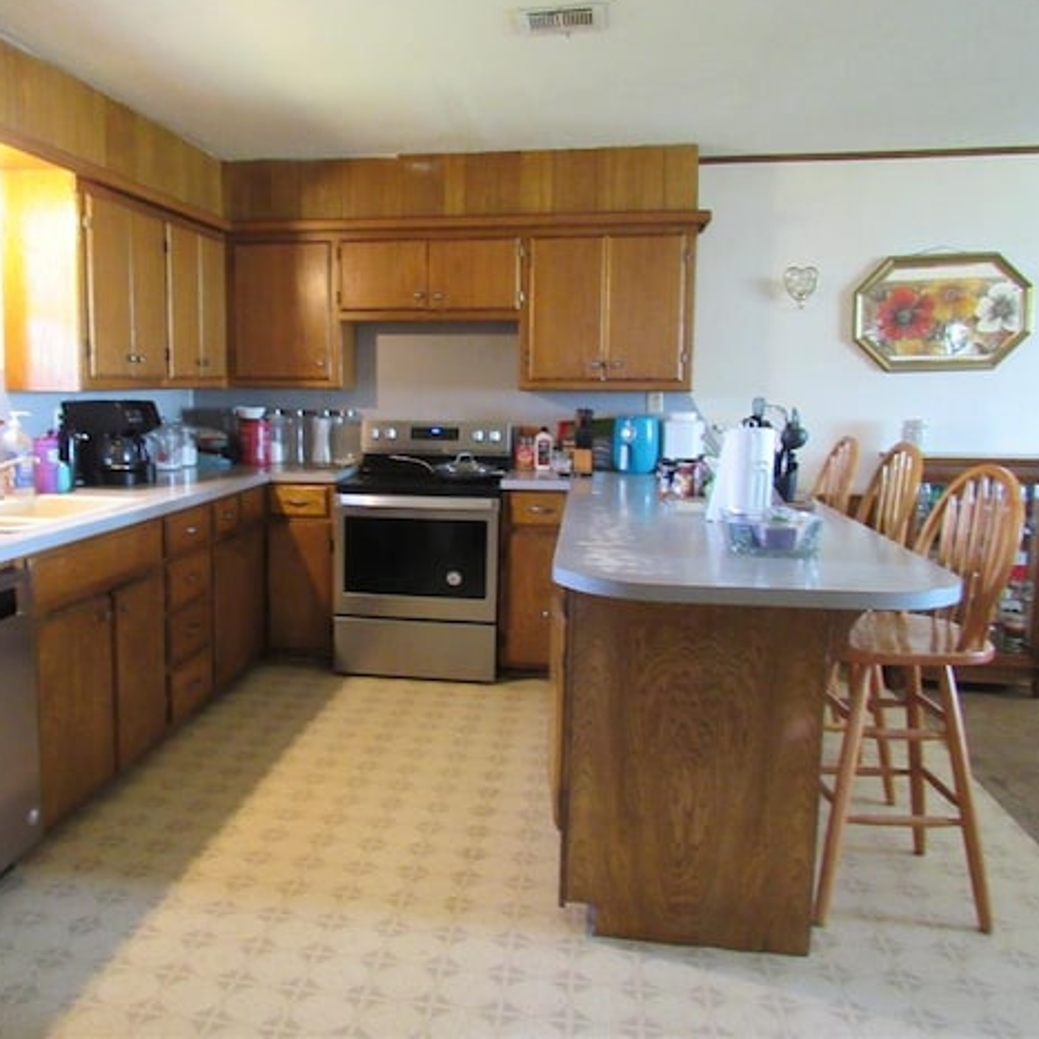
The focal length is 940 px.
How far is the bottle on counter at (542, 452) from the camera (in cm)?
442.6
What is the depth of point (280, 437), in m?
4.707
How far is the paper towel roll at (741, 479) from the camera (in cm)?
256.4
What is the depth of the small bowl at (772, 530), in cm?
224.0
